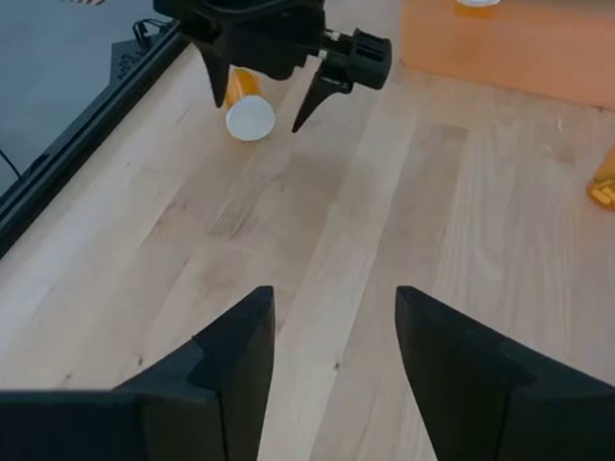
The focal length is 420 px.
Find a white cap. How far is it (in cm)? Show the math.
Pixel: (251, 115)
Edge pixels: (234, 136), (267, 103)
Size in the image = √((267 - 234)² + (136 - 103)²) = 47 px
Real size ≈ 4.6 cm
Depth = focal length · real size / size in the image = 420 · 4.6 / 47 = 41.1 cm
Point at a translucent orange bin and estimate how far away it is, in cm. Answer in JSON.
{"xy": [584, 51], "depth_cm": 35.7}
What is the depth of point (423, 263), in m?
0.315
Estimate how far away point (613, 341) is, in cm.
27.1
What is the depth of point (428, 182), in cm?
35.9
